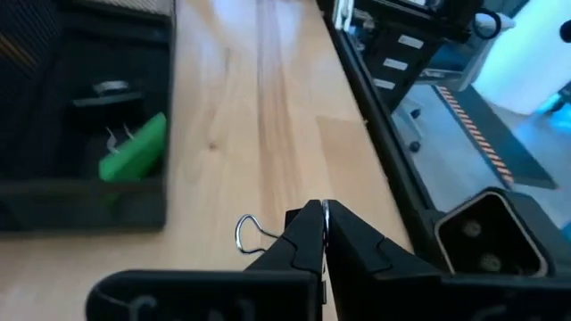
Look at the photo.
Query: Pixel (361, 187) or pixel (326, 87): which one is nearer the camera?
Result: pixel (361, 187)
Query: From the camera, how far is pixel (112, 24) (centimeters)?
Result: approximately 22.9 cm
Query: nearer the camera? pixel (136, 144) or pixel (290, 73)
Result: pixel (136, 144)
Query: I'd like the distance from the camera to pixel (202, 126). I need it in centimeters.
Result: approximately 18.9 cm
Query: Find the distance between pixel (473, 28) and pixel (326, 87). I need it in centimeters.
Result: approximately 40.2 cm
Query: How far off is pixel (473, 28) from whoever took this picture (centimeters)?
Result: approximately 50.0 cm
